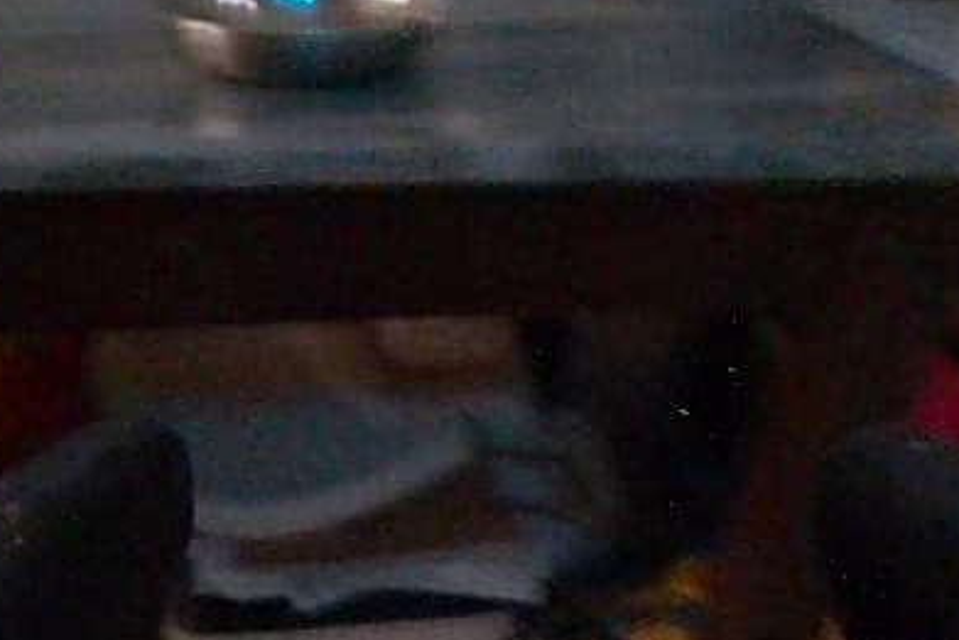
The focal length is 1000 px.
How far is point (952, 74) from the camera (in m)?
0.508
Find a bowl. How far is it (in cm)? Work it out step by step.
Position in the image: (273, 42)
Opposite edges: (175, 24), (437, 24)
Apparent size = 437 - 175 = 262 px
Actual size ≈ 11.3 cm
Depth = focal length * actual size / apparent size = 1000 * 11.3 / 262 = 43.1 cm
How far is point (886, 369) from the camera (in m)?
0.494
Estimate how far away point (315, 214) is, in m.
0.386
